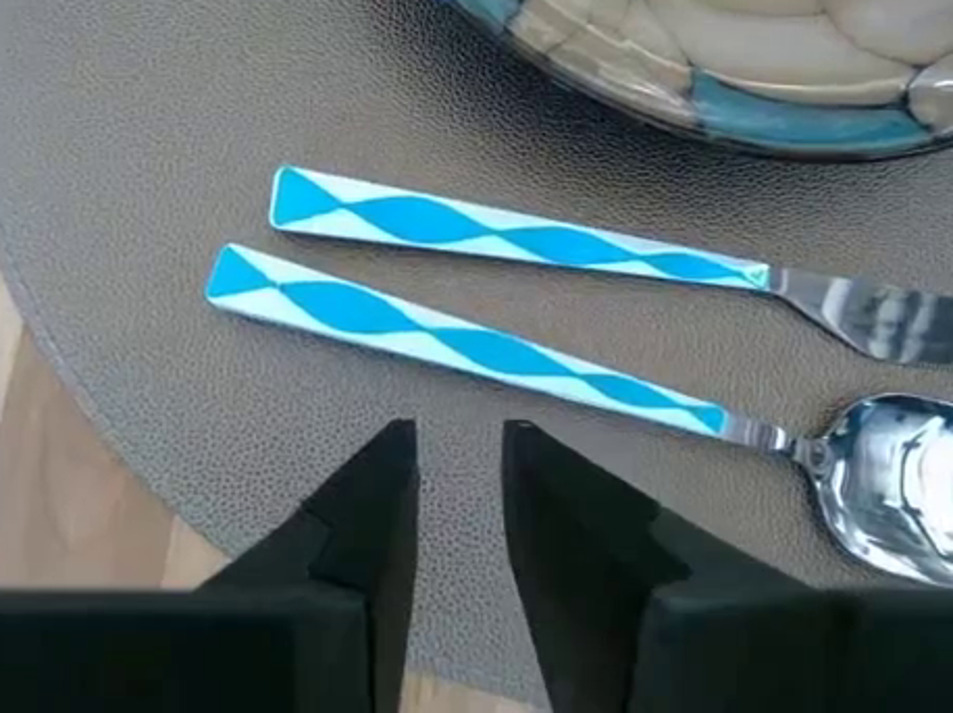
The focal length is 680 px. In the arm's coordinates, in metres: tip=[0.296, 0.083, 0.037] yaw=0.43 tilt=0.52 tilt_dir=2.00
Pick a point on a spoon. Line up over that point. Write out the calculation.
Spoon: pixel (465, 350)
Spot straight below the gripper: (445, 452)
Offset right in the picture ≈ 0.005 m
Offset up in the picture ≈ 0.024 m
Picture right, in the arm's axes = (cos(yaw), sin(yaw)) = (cos(0.43), sin(0.43)) = (0.909, 0.417)
Picture up, in the arm's axes = (-sin(yaw), cos(yaw)) = (-0.417, 0.909)
Move = offset right × picture right + offset up × picture up = 0.005 × (0.909, 0.417) + 0.024 × (-0.417, 0.909) = (-0.005, 0.024) m
Goal = tip + move = (0.296, 0.083) + (-0.005, 0.024) = (0.291, 0.107) m
Length of the move = √((-0.005)² + 0.024²) = 0.025 m
Lined up before moving (within 0.02 m)? 0.025 ≥ 0.02, so no
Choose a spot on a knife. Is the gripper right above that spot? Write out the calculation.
Knife: pixel (508, 235)
Spot straight below the gripper: (445, 452)
Offset right in the picture ≈ 0.015 m
Offset up in the picture ≈ 0.052 m
Picture right, in the arm's axes = (cos(yaw), sin(yaw)) = (cos(0.43), sin(0.43)) = (0.909, 0.417)
Picture up, in the arm's axes = (-sin(yaw), cos(yaw)) = (-0.417, 0.909)
Move = offset right × picture right + offset up × picture up = 0.015 × (0.909, 0.417) + 0.052 × (-0.417, 0.909) = (-0.008, 0.054) m
Goal = tip + move = (0.296, 0.083) + (-0.008, 0.054) = (0.288, 0.137) m
Length of the move = √((-0.008)² + 0.054²) = 0.055 m
Lined up (within 0.02 m)? 0.055 ≥ 0.02, so no
